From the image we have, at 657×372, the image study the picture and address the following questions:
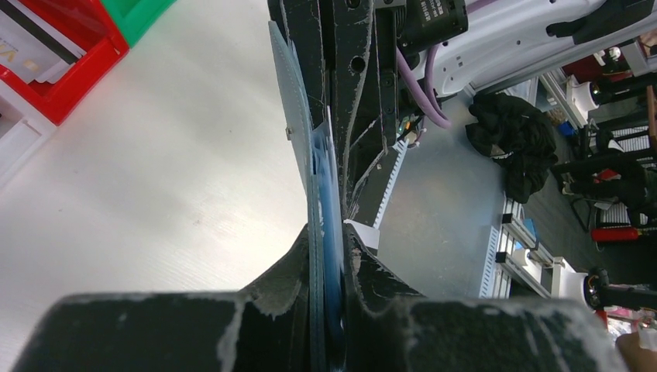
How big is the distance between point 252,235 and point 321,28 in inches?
13.46

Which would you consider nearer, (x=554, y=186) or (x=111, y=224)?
(x=111, y=224)

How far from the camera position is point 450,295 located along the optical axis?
0.696 meters

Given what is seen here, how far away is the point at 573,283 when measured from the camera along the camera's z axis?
0.921 m

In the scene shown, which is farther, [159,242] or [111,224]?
[159,242]

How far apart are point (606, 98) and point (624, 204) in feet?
10.461

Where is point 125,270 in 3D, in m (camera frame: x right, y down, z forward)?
(-0.231, 0.092, 0.369)

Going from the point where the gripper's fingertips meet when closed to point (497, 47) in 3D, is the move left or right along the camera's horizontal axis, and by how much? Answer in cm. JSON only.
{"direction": "right", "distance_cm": 22.2}

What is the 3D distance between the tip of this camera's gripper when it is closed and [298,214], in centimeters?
37.0

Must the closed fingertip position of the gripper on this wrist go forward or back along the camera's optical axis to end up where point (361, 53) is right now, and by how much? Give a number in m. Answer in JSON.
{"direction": "forward", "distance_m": 0.027}

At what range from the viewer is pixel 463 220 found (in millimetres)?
773

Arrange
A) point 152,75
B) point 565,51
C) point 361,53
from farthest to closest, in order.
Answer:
1. point 565,51
2. point 152,75
3. point 361,53

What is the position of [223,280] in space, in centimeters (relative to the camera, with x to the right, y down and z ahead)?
(-14.2, 12.1, 43.1)

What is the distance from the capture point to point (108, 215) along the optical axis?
369mm

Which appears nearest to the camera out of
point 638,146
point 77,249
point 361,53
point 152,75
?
point 361,53

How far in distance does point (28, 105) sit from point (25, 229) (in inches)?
4.74

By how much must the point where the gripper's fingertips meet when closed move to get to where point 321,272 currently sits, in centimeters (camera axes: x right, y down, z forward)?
(-0.1, 0.5, -5.5)

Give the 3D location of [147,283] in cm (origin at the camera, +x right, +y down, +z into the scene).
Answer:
(-21.2, 11.0, 37.9)

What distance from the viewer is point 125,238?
0.374 meters

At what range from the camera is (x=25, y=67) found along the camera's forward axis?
341 mm

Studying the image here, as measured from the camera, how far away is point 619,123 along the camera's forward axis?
3.991 meters

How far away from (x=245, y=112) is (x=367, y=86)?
12.91 inches

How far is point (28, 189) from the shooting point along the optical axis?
0.333m

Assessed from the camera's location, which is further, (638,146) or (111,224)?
(638,146)

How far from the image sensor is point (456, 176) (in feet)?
2.579

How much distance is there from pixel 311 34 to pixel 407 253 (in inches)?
20.98

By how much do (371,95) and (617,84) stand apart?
1.511 meters
